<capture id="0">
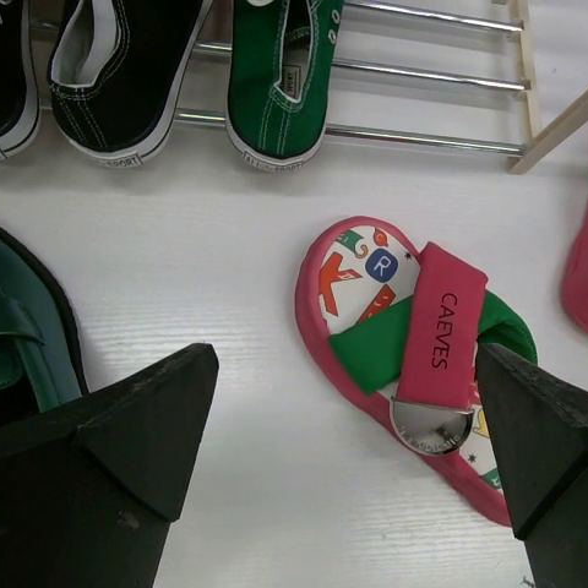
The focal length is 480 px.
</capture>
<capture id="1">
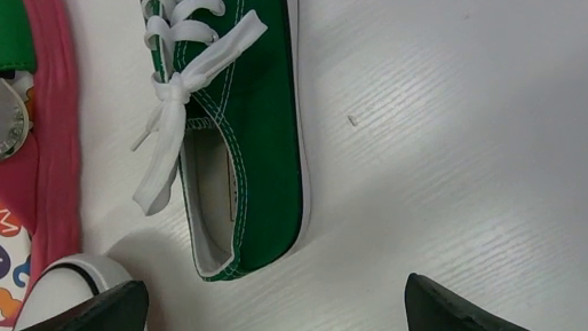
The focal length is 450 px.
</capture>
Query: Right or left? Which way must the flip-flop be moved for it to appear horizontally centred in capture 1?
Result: right
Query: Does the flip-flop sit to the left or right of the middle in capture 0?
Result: right
